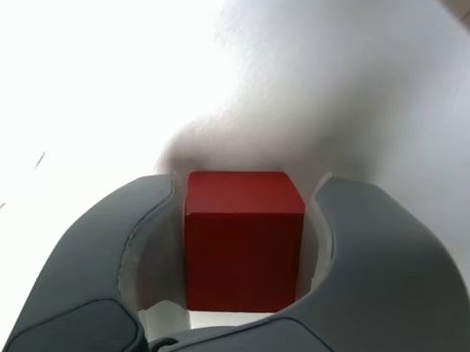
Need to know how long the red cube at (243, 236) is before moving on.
52 mm.

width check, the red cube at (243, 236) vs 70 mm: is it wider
No.

